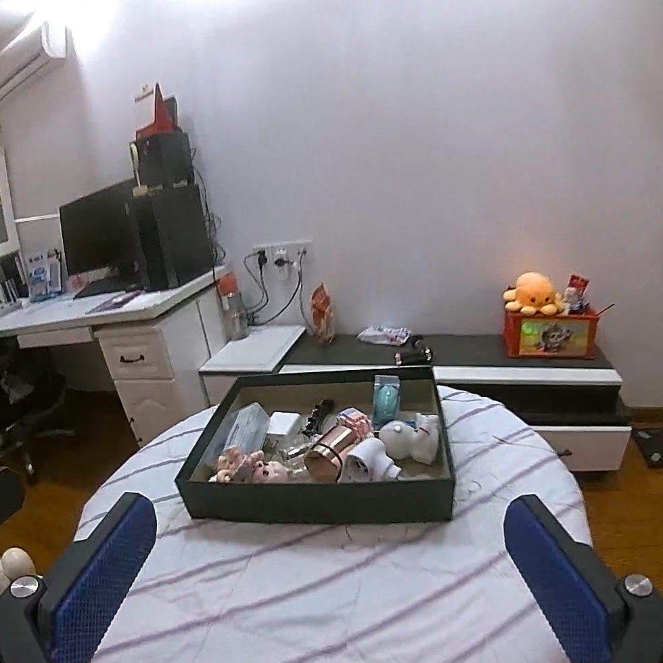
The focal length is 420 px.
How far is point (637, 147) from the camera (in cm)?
103.0
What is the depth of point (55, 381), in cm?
180.4
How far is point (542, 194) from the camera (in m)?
1.242
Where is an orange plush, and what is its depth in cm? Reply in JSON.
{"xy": [532, 296], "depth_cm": 123.7}
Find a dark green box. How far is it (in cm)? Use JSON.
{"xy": [423, 498], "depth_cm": 36.8}
